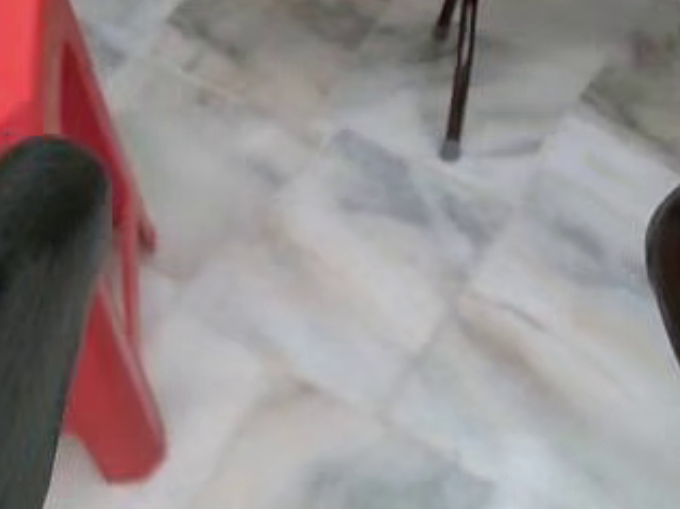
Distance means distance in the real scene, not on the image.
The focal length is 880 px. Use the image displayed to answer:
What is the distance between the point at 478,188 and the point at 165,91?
1.548 feet

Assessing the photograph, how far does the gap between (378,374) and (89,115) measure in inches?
16.26

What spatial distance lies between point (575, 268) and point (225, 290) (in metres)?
0.42

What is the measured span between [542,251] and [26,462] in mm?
1049

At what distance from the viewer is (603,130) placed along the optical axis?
1.23 metres

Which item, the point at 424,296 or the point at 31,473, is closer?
the point at 31,473

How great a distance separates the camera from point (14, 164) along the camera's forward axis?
9.0cm

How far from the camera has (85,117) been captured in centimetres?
85.9

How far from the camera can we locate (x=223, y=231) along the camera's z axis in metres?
1.09

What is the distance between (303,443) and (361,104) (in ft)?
1.73

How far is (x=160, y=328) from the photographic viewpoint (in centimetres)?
99.8

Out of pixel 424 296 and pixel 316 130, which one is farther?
pixel 316 130

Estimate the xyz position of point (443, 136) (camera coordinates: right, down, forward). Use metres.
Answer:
(0.143, -0.164, 1.211)

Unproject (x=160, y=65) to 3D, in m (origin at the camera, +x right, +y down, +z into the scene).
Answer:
(-0.270, -0.283, 1.287)

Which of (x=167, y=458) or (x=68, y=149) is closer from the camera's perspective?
(x=68, y=149)

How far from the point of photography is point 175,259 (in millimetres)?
1060

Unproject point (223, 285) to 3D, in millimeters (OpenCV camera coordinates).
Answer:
(-139, 36, 1040)

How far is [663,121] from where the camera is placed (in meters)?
1.25

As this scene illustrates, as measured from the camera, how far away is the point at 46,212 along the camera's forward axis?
0.276 feet

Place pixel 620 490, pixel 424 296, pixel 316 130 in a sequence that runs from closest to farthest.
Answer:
pixel 620 490
pixel 424 296
pixel 316 130

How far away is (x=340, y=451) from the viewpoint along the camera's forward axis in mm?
917

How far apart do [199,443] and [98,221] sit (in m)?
0.85

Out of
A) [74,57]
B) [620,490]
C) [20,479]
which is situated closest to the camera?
[20,479]
